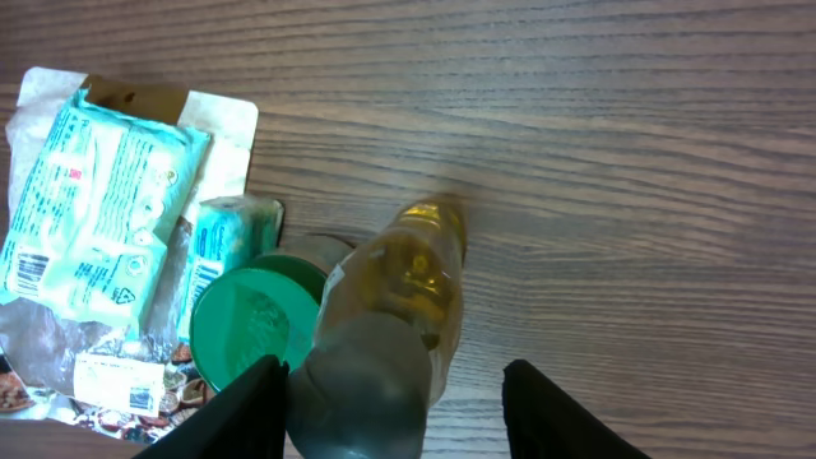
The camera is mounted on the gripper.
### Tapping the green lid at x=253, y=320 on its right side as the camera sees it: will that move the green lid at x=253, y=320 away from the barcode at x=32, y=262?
No

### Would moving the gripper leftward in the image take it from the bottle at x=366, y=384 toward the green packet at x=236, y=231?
Yes

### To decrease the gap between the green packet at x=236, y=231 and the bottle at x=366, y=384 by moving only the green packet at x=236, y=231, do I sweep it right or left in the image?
Right

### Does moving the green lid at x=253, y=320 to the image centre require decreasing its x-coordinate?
No

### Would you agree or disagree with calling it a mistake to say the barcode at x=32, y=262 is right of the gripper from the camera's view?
Agree

